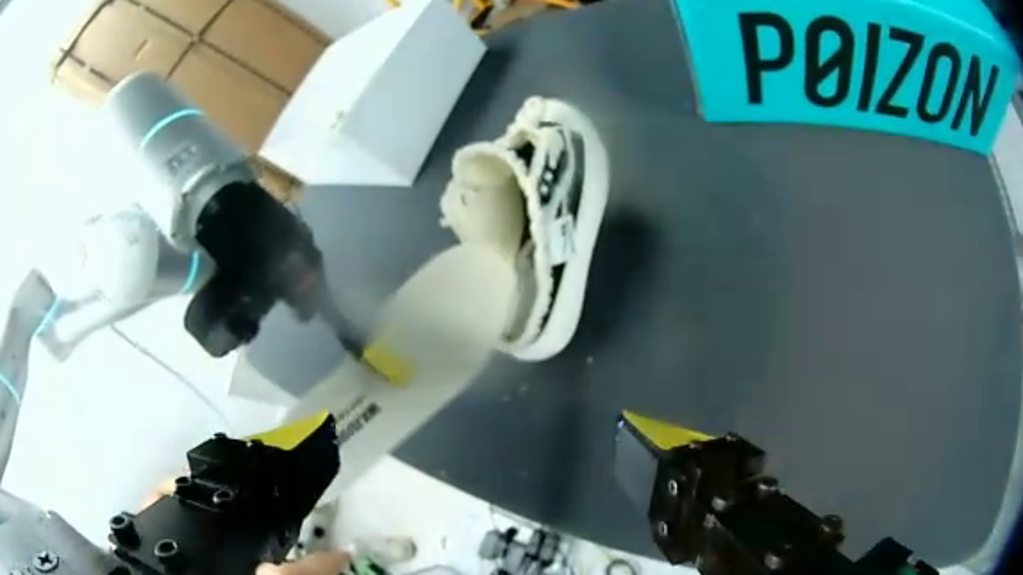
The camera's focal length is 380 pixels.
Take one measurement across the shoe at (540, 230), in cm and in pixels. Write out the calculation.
Physical size ~ 13.6 cm
Edge pixels: (441, 208), (594, 242)
Size in the image = sqrt((594 - 441)**2 + (242 - 208)**2) = 157 px
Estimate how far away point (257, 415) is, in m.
1.520
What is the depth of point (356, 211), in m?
0.584
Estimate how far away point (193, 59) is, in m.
0.953
